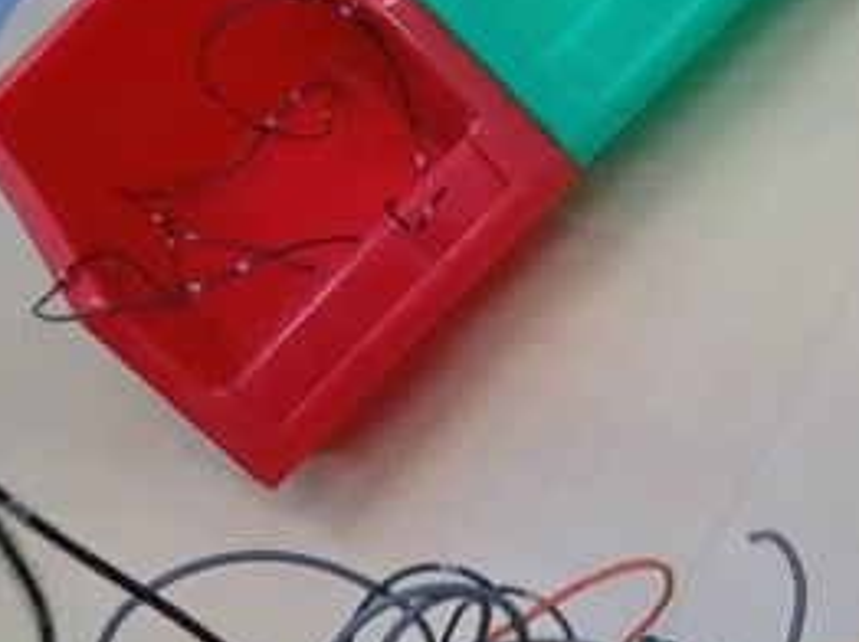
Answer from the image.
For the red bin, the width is 4.6 inches.
